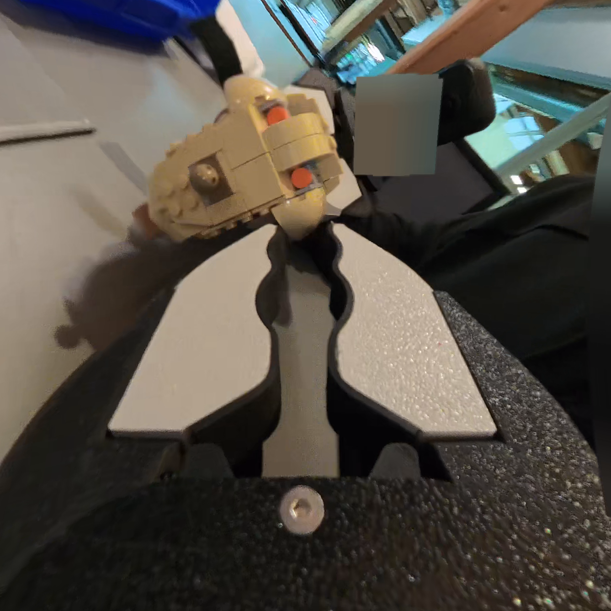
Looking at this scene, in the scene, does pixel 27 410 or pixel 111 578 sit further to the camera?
pixel 27 410

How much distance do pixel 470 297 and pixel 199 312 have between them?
31.9 cm

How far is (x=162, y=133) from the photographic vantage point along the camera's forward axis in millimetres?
284

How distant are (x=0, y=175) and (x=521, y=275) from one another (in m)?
0.371

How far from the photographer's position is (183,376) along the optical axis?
74 mm

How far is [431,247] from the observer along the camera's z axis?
0.439 meters

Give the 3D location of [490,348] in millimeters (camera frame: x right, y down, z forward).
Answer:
(40, 8, 80)

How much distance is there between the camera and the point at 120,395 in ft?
0.232

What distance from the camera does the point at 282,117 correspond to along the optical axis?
12.8 centimetres

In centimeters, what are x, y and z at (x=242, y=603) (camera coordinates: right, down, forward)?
(-0.7, 3.3, 4.6)

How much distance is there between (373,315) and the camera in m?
0.087

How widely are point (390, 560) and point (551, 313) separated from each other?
305 millimetres

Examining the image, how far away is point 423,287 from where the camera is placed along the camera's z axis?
0.096 meters

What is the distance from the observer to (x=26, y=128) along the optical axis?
0.582 feet

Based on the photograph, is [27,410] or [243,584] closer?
[243,584]

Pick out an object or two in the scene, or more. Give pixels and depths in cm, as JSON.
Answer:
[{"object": "brick model", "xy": [243, 172], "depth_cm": 13.1}]

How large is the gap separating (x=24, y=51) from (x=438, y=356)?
28.2 cm

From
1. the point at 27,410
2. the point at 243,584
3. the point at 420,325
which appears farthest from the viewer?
the point at 27,410
